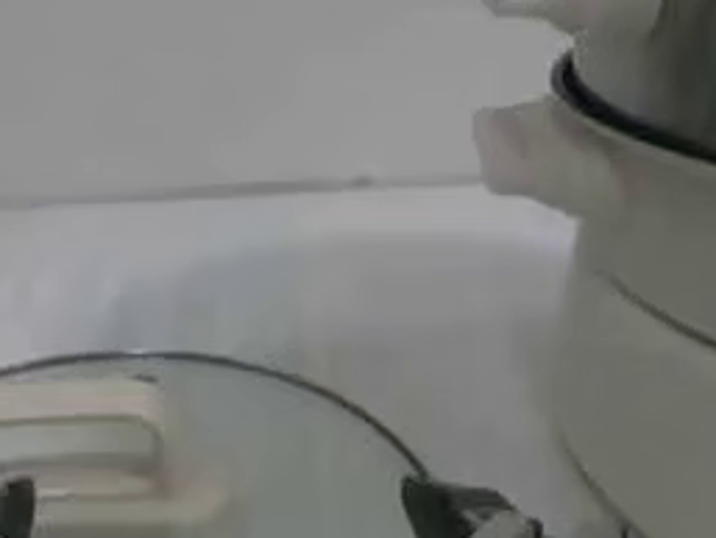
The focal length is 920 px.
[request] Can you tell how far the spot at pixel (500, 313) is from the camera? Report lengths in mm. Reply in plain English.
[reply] In camera coordinates, the spot at pixel (500, 313) has a depth of 513 mm.
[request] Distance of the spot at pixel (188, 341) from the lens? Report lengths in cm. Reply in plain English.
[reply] From where the picture was taken, the spot at pixel (188, 341) is about 48.4 cm away.
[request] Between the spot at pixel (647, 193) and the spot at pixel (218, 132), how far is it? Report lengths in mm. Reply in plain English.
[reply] Going straight from the spot at pixel (218, 132) to the spot at pixel (647, 193) covers 434 mm.
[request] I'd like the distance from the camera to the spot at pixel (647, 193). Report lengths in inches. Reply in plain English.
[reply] The distance from the camera to the spot at pixel (647, 193) is 11.7 in.
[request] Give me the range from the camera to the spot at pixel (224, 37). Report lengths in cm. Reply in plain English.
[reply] The camera is separated from the spot at pixel (224, 37) by 65.3 cm.
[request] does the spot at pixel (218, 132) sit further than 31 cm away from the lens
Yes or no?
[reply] yes
